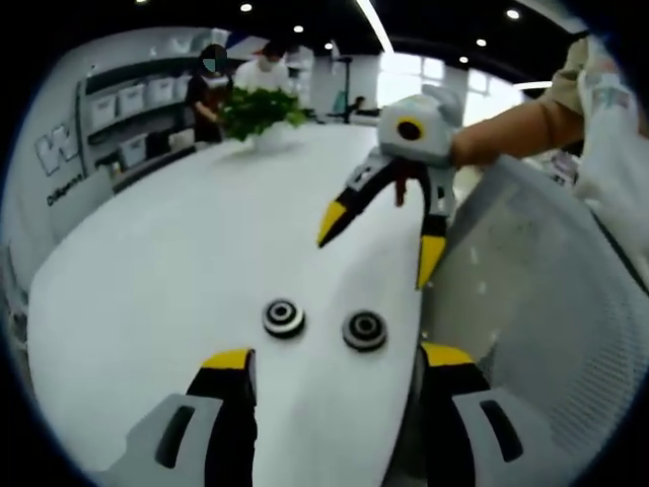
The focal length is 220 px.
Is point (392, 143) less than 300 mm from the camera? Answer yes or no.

Yes

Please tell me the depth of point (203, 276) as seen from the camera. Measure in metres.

~0.259 m

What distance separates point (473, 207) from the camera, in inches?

~10.2 in

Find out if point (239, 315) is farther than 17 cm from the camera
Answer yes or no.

Yes

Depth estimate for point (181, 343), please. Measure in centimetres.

~17.7 cm

